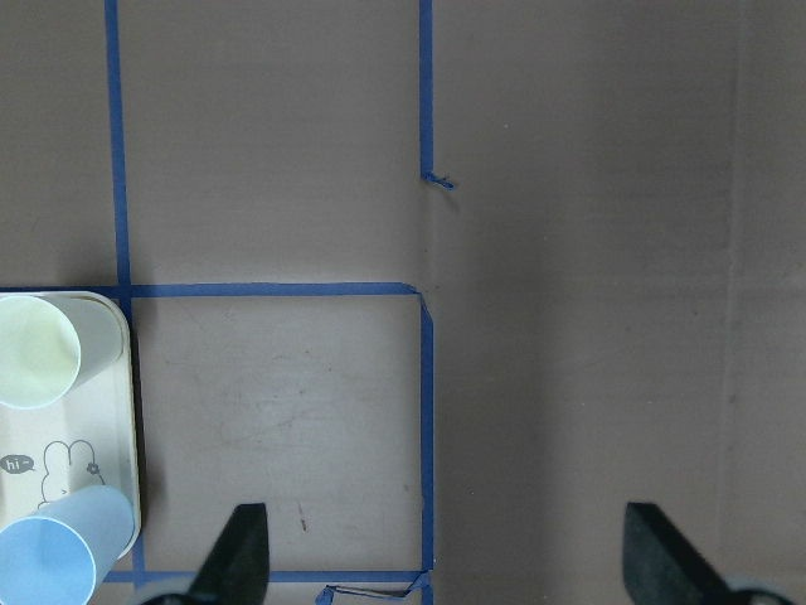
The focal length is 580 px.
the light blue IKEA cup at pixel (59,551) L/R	Left
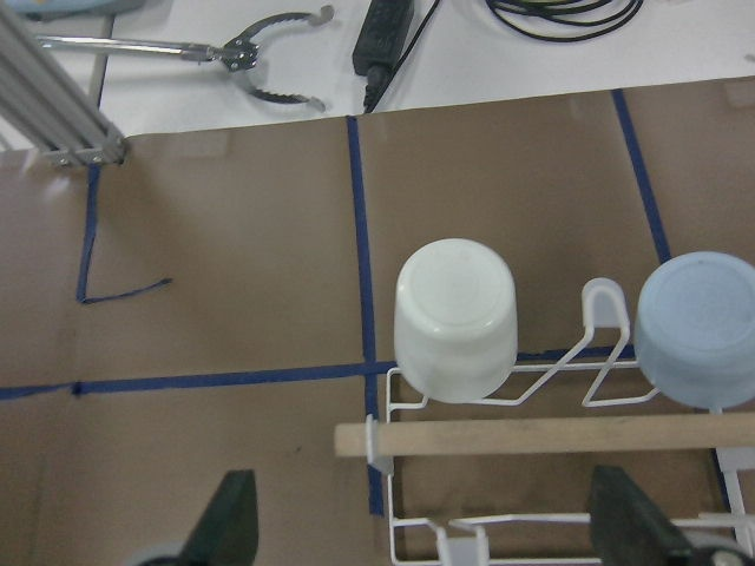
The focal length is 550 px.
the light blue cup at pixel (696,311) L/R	Right
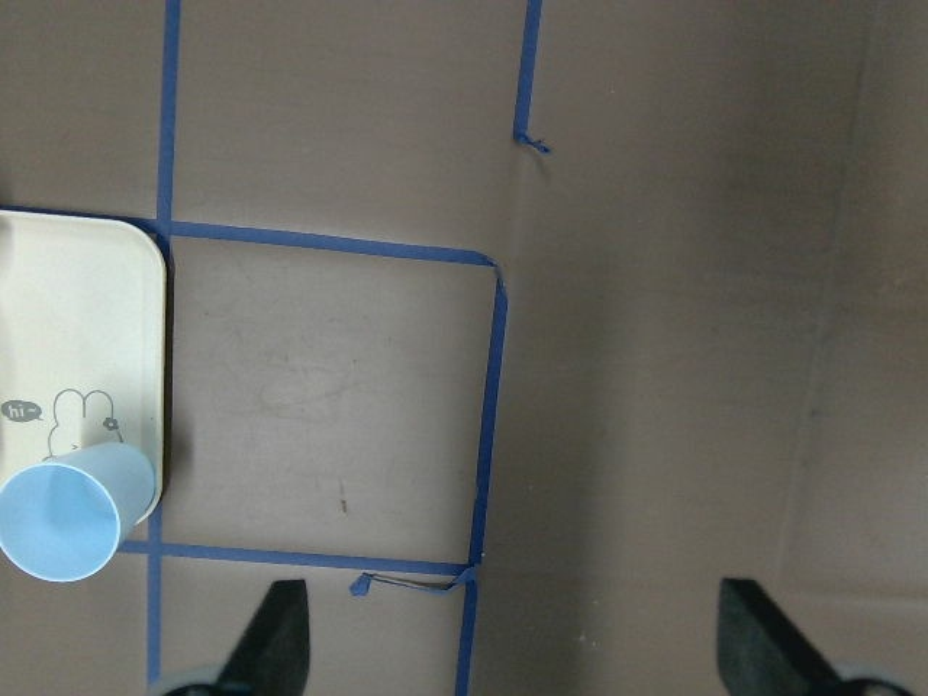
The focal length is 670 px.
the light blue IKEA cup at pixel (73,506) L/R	Left
